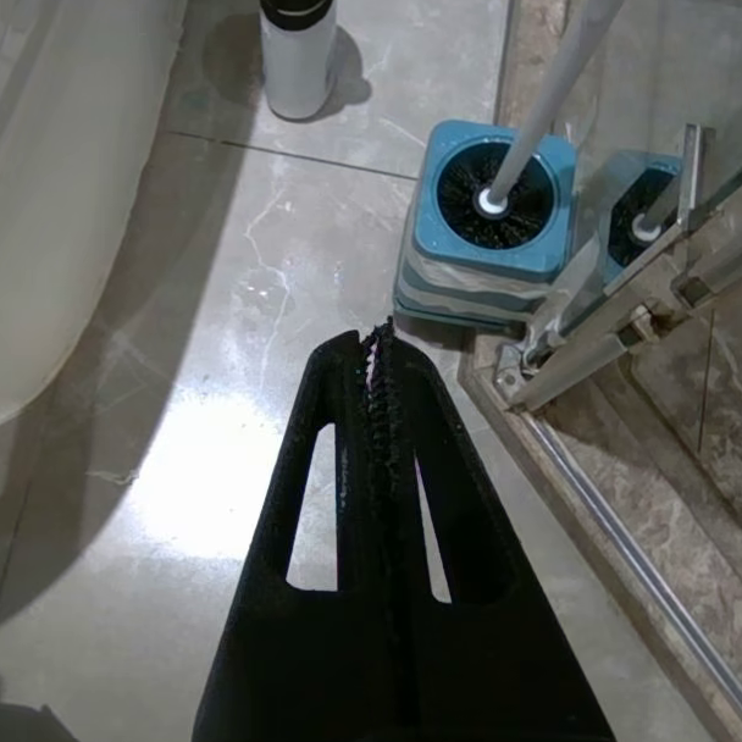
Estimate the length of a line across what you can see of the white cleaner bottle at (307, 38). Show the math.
True span ≈ 5.6 cm
Edges: (261, 38), (334, 38)
Span in the image = 334 - 261 = 73 px
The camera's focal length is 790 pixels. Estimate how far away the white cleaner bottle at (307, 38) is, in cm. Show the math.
Distance = focal length × true span / span in the image = 790 × 5.6 / 73 = 60.6 cm
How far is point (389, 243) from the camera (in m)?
0.666
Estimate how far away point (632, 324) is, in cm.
38.7
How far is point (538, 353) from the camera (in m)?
0.548
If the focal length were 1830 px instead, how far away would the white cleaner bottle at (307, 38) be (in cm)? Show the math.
Distance = focal length × true span / span in the image = 1830 × 5.6 / 73 = 140.4 cm
